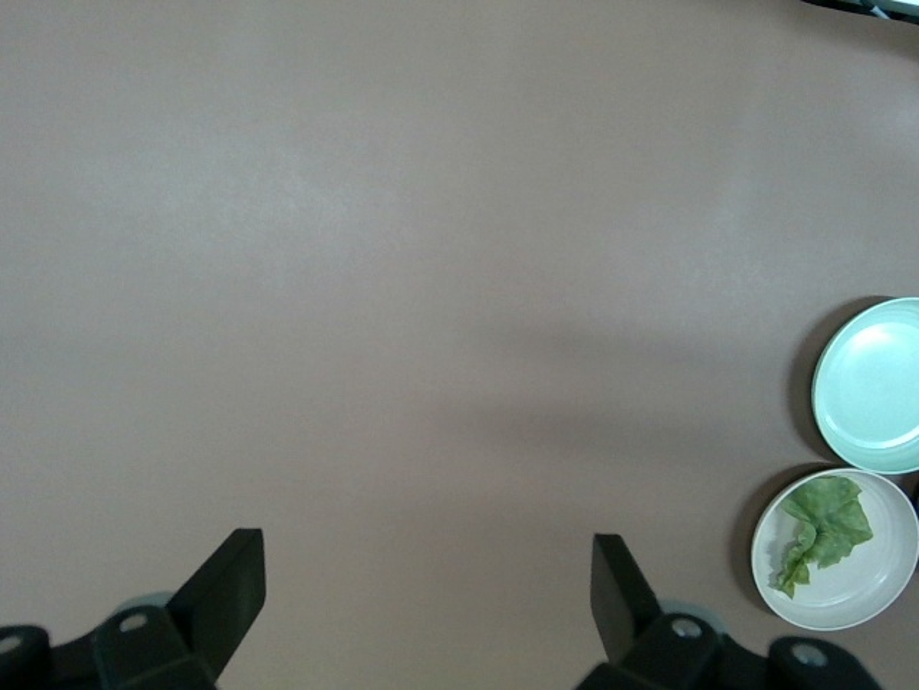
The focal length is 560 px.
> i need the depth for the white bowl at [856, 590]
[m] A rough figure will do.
0.65
